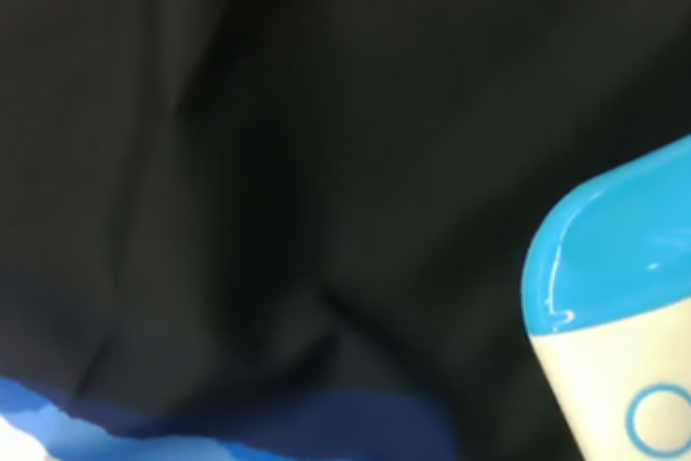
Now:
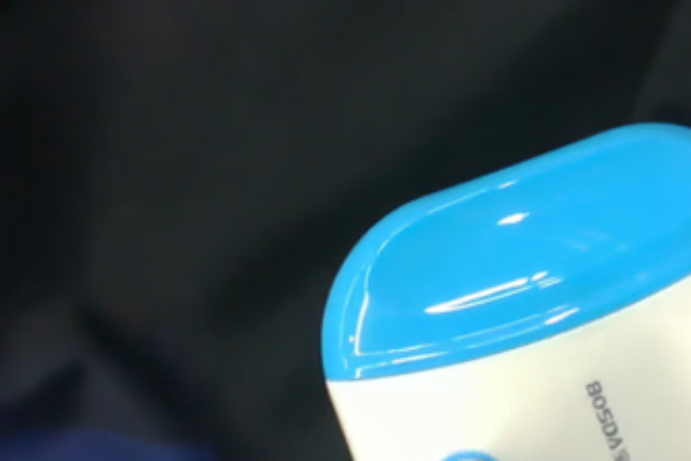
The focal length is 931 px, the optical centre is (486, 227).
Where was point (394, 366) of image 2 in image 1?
[585, 320]
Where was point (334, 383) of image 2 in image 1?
[535, 337]
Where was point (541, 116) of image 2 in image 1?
[684, 101]
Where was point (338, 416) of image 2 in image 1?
[541, 364]
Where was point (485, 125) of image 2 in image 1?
[638, 112]
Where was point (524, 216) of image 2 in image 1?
[685, 187]
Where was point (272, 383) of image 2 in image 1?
[481, 341]
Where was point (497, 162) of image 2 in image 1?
[650, 143]
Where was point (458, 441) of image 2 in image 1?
[647, 376]
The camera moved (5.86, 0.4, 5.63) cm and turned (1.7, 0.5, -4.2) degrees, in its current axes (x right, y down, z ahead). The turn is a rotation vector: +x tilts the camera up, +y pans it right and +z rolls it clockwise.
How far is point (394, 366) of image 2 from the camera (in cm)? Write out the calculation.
Match in image 1: (585, 320)
Lens distortion: small
Without the rotation = (585, 320) rotated by (-1.7, -0.5, 4.2) degrees = (569, 355)
Parallax in x = 569 - 394 = 175 px
Pixels from centre = 569 - 486 = 83 px
Depth = (focal length * move right - pixels from centre * move ahead) / parallax = (931 * 5.86 - 83 * 5.63) / 175 = (5455.66 - 467.29) / 175 = 4988.37 / 175 = 28.5 cm
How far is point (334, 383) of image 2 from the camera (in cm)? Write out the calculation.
Match in image 1: (535, 337)
Lens distortion: small
Without the rotation = (535, 337) rotated by (-1.7, -0.5, 4.2) degrees = (518, 368)
Parallax in x = 518 - 334 = 184 px
Pixels from centre = 518 - 486 = 32 px
Depth = (focal length * move right - pixels from centre * move ahead) / parallax = (931 * 5.86 - 32 * 5.63) / 184 = (5455.66 - 180.16) / 184 = 5275.5 / 184 = 28.7 cm
